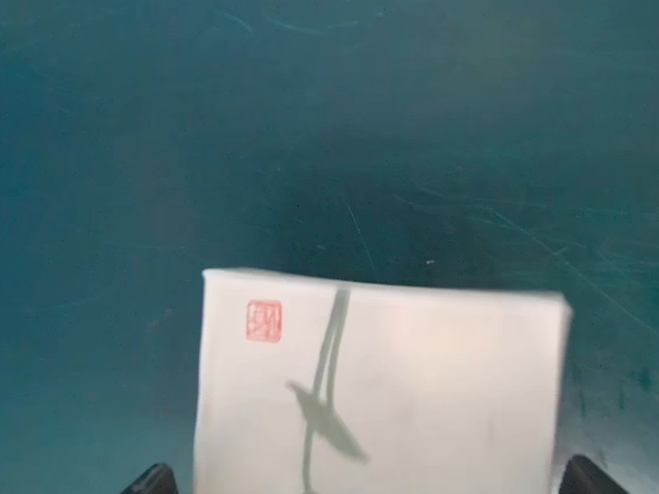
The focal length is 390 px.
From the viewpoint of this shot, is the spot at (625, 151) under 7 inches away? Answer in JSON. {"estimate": true}
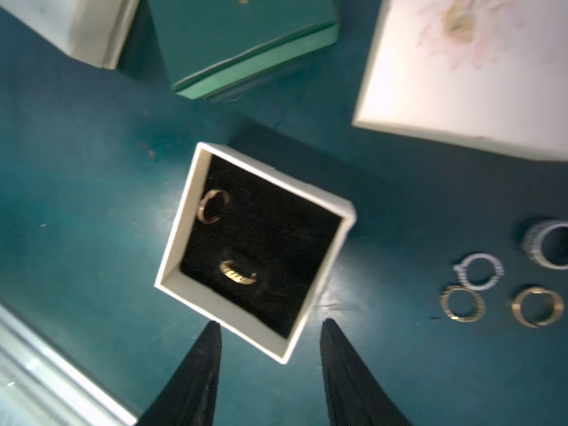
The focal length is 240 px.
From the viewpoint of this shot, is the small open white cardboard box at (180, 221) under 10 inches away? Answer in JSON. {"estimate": true}
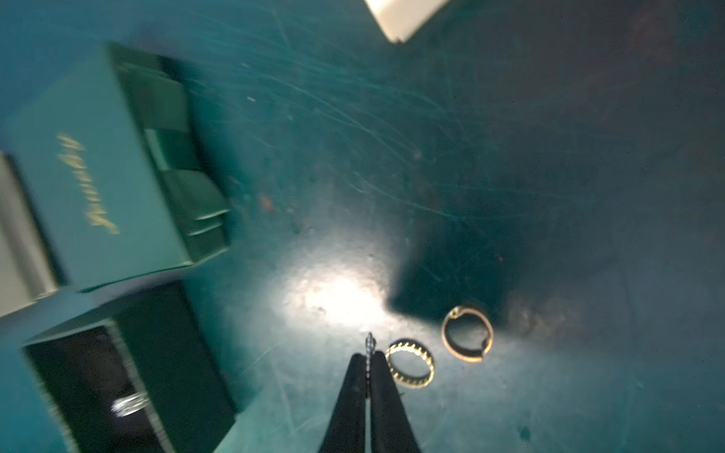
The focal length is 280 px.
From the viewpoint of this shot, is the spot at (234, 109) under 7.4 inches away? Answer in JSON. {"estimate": true}
